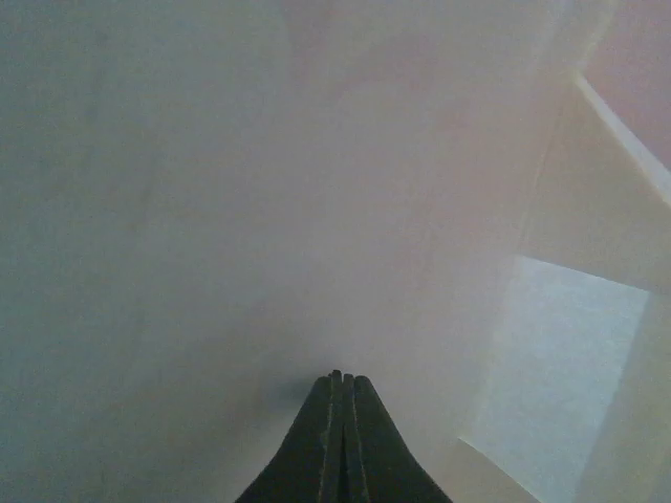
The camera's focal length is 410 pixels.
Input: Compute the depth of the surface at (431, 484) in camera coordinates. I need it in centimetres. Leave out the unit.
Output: 5.4
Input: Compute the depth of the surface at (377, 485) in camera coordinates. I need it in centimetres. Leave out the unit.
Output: 5.3
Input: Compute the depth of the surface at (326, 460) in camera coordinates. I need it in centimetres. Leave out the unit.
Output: 6.2
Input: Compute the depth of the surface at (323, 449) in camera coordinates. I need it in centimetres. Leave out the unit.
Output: 6.4
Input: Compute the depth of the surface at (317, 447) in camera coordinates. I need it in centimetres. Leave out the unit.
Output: 6.4
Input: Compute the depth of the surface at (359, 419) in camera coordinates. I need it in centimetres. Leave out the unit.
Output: 7.2
